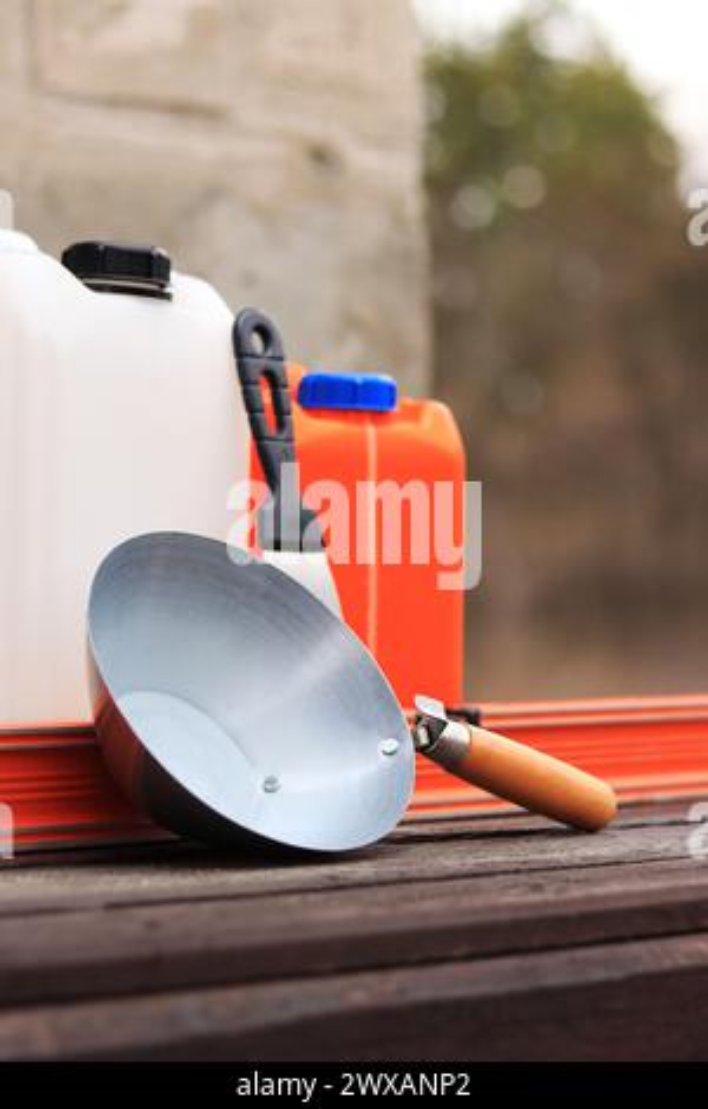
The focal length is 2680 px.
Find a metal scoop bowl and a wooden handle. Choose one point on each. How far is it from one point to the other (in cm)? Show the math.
Metal scoop bowl: pixel (241, 701), depth ~ 141.2 cm
Wooden handle: pixel (536, 782), depth ~ 141.8 cm
Difference across the image ~ 16.1 cm
Depth difference = 141.8 - 141.2 = 0.6 cm
Total distance = sqrt(difference across the image**2 + depth difference**2) = sqrt(16.1**2 + 0.6**2) = 16.1 cm
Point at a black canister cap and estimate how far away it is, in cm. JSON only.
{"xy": [121, 267], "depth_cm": 149.7}
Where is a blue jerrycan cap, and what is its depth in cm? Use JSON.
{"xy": [350, 392], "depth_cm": 156.8}
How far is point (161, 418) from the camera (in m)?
1.50
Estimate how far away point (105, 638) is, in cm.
137.8
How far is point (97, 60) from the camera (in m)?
2.04
